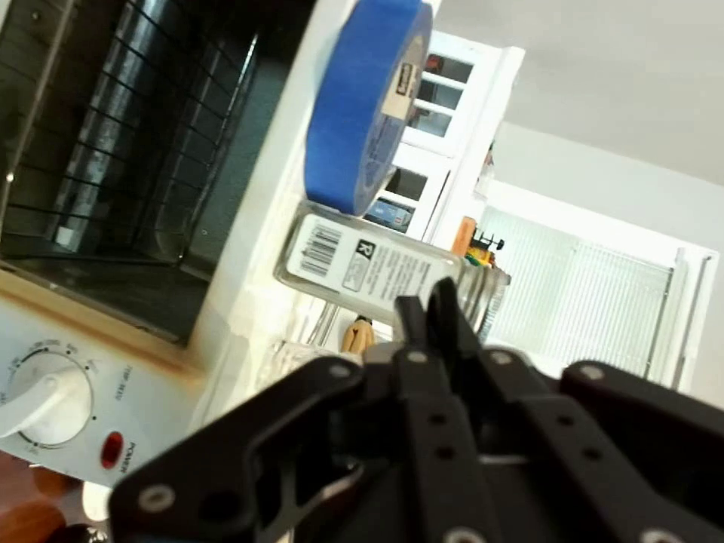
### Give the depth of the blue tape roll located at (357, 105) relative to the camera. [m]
0.23 meters

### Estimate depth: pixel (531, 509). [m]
0.09 meters

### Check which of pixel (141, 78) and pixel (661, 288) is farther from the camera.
Pixel (661, 288)

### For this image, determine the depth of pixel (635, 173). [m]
2.42 meters

